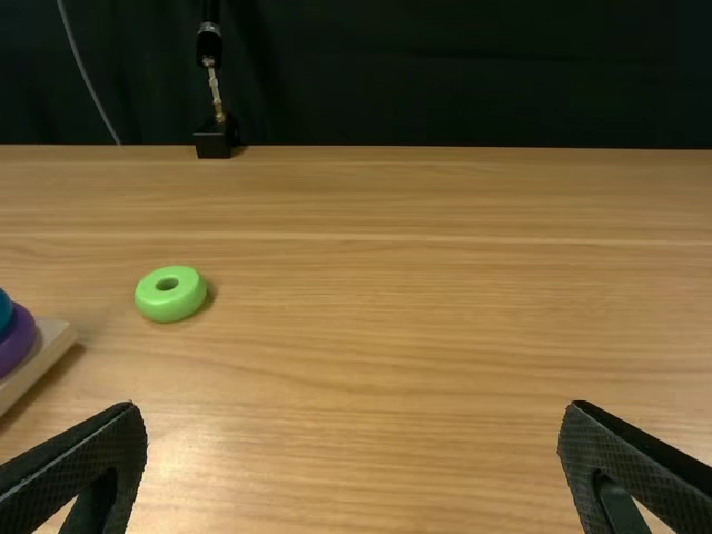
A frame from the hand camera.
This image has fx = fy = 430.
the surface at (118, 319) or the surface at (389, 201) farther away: The surface at (389, 201)
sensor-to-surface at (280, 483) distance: 23.2 centimetres
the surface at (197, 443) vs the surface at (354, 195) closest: The surface at (197, 443)
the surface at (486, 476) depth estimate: 23.2 centimetres
